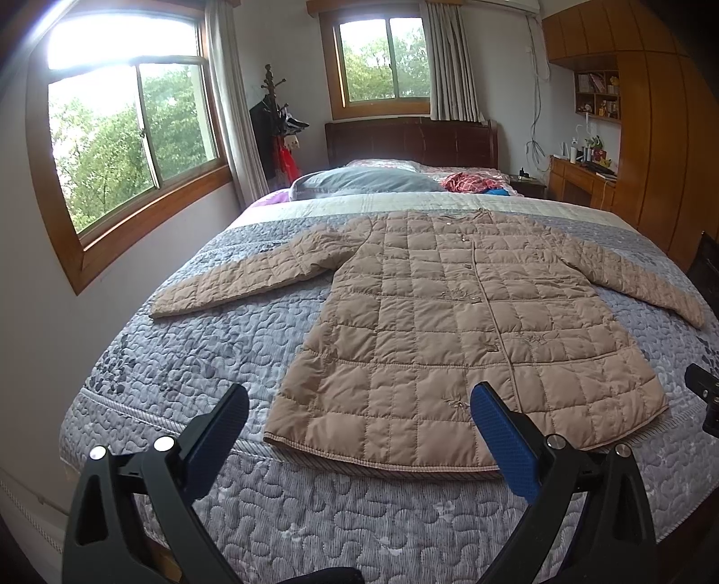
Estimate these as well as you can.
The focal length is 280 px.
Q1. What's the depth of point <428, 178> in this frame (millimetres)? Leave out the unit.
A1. 1133

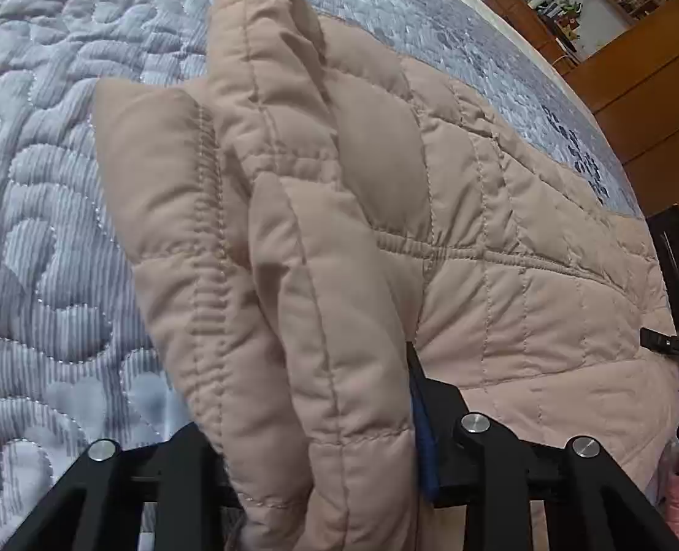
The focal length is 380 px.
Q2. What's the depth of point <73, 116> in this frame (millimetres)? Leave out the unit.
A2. 97

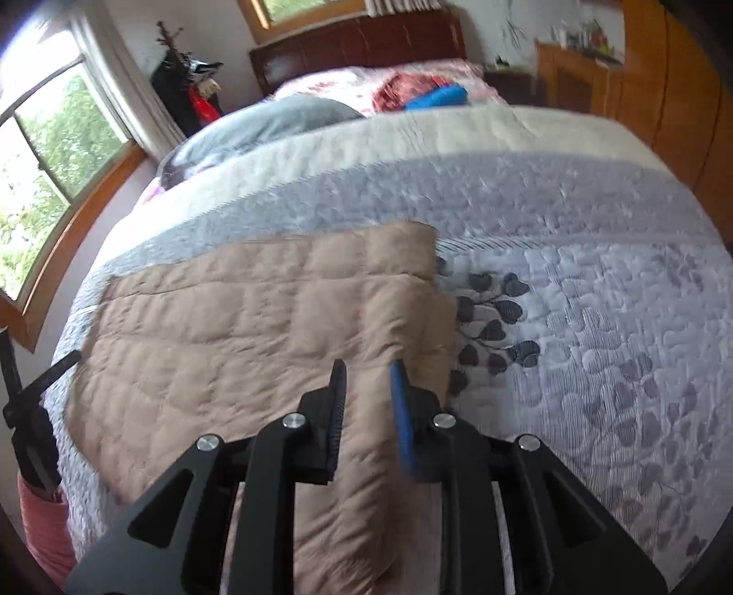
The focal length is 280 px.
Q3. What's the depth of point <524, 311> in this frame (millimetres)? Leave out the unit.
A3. 198

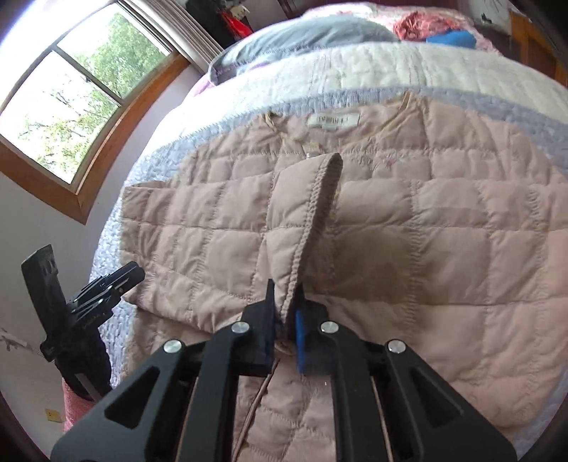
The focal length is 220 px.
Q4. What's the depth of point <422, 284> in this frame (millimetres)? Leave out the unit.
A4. 110

